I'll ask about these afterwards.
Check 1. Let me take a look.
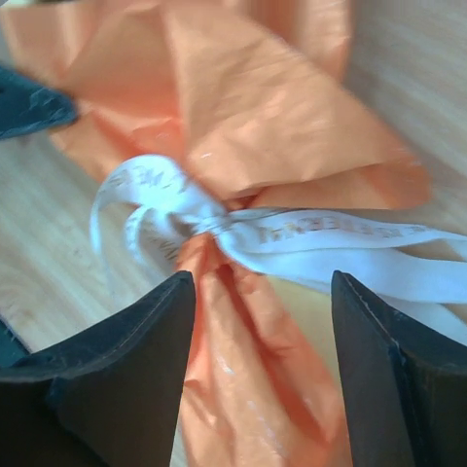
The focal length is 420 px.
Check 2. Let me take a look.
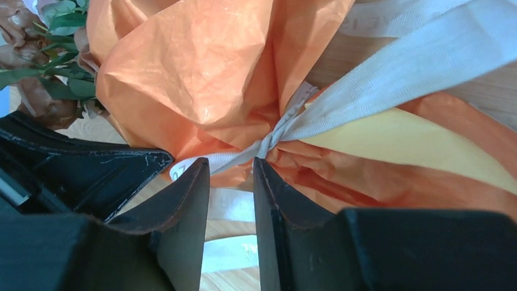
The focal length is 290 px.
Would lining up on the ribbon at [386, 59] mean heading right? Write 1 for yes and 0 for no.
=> 1
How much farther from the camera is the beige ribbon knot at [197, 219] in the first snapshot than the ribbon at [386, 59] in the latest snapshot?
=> 77 millimeters
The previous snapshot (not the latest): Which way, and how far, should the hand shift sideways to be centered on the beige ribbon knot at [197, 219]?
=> left by 26 millimeters
